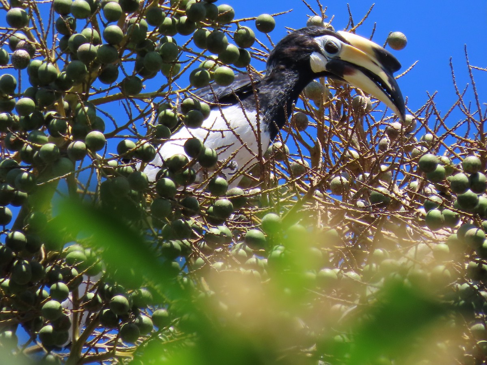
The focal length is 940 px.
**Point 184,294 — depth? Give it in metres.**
about 0.549 m

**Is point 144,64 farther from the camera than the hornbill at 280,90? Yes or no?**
no

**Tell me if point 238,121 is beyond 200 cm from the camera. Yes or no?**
no

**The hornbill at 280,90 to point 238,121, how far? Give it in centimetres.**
about 10.1 cm

